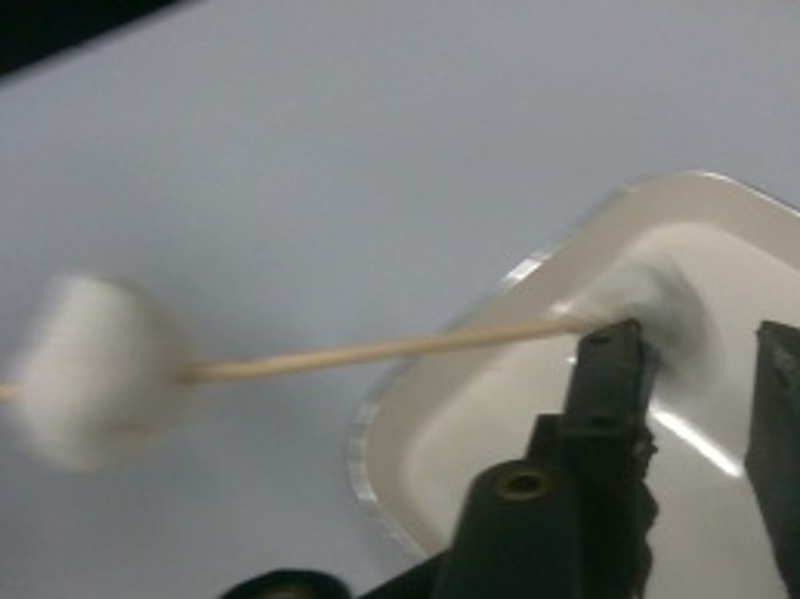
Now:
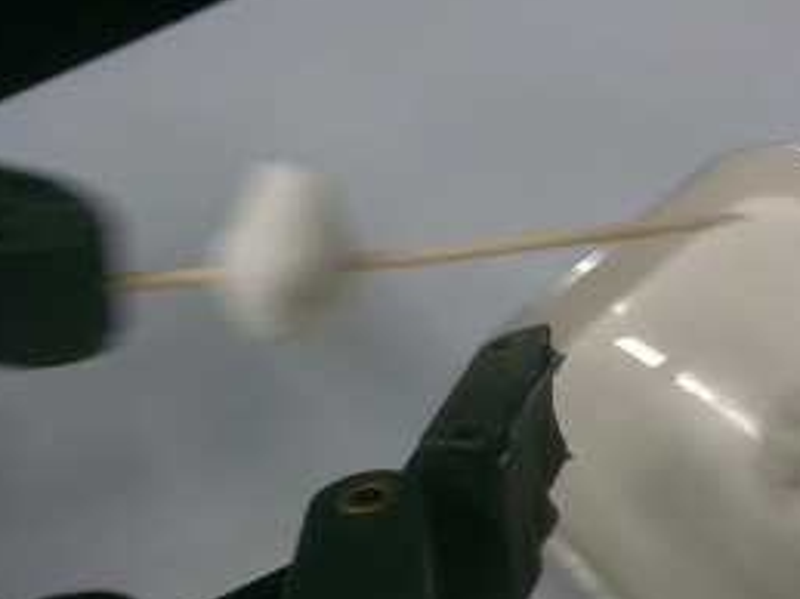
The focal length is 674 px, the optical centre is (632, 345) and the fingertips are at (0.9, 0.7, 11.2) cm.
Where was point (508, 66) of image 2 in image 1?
[426, 93]
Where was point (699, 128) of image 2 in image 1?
[613, 154]
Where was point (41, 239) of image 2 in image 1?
out of view
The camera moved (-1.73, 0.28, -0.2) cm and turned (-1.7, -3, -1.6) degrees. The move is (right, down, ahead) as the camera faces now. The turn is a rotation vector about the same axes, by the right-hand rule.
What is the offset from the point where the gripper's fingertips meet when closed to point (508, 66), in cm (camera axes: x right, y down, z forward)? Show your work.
Same point in image 1: (426, 93)
Lens distortion: small
Corrected for the turn = (426, 93) rotated by (1.7, 3, 1.6) degrees = (469, 69)
Disparity in x = 469 − 508 = -39 px
Pixels from centre = 469 − 632 = -163 px
Depth = (focal length × move right − pixels from centre × move ahead) / disparity = (674 × (-1.73) − (-163) × (-0.2)) / (-39) = (-1166.02 − 32.6) / (-39) = -1198.62 / (-39) = 30.7 cm
Right of the camera = (x − centre x) × depth / focal length = (508 − 632) × 30.7 / 674 = -5.6 cm
Down from the camera = (y − centre y) × depth / focal length = (66 − 345) × 30.7 / 674 = -12.7 cm
Offset = (right, down, depth) − fingertips = (-5.6, -12.7, 30.7) − (0.9, 0.7, 11.2) = (-6.5, -13.4, 19.5) cm
Between the fingers? no
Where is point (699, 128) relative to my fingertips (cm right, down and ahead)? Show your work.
Same point in image 1: (613, 154)
Lens distortion: small
Corrected for the turn = (613, 154) rotated by (1.7, 3, 1.6) degrees = (654, 132)
Disparity in x = 654 − 699 = -45 px
Pixels from centre = 654 − 632 = 22 px
Depth = (focal length × move right − pixels from centre × move ahead) / disparity = (674 × (-1.73) − 22 × (-0.2)) / (-45) = (-1166.02 − (-4.4)) / (-45) = -1161.62 / (-45) = 25.8 cm
Right of the camera = (x − centre x) × depth / focal length = (699 − 632) × 25.8 / 674 = 2.6 cm
Down from the camera = (y − centre y) × depth / focal length = (128 − 345) × 25.8 / 674 = -8.3 cm
Offset = (right, down, depth) − fingertips = (2.6, -8.3, 25.8) − (0.9, 0.7, 11.2) = (1.7, -9.0, 14.6) cm
Between the fingers? no
